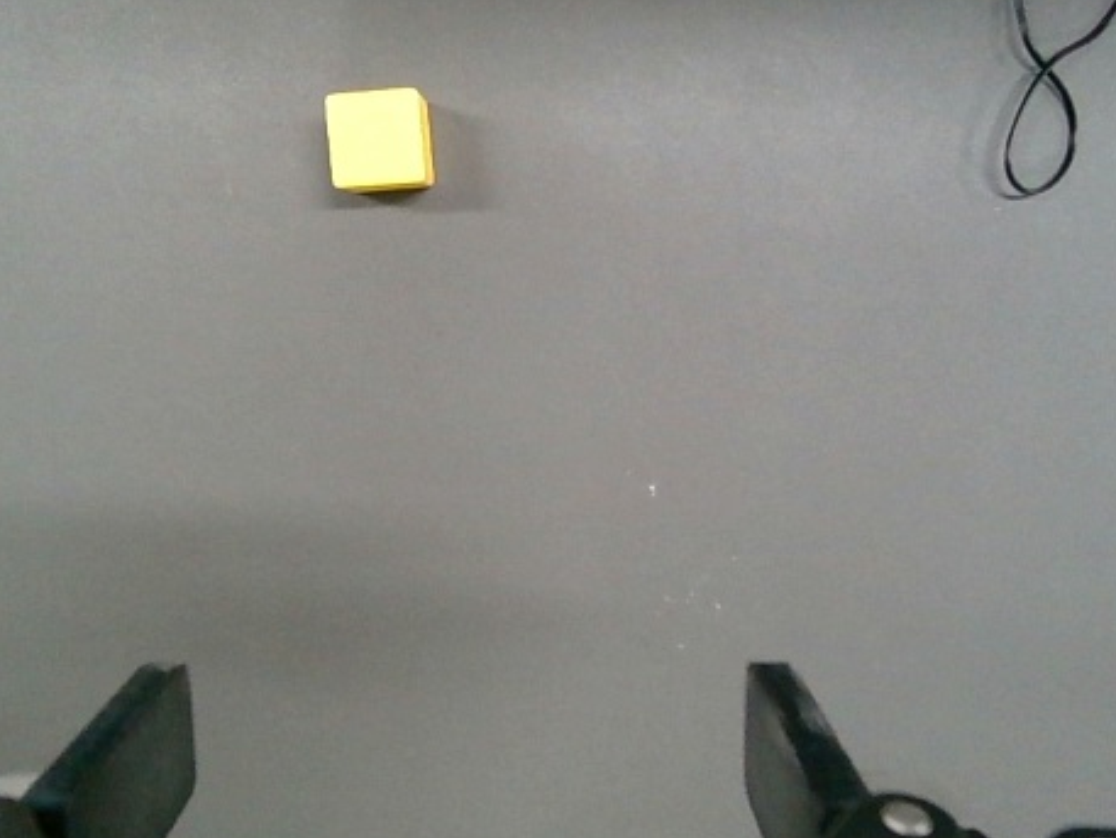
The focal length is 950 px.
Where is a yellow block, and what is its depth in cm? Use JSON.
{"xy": [377, 128], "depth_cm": 50.1}
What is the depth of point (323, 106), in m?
0.552
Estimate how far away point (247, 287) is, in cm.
56.6
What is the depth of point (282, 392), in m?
0.573
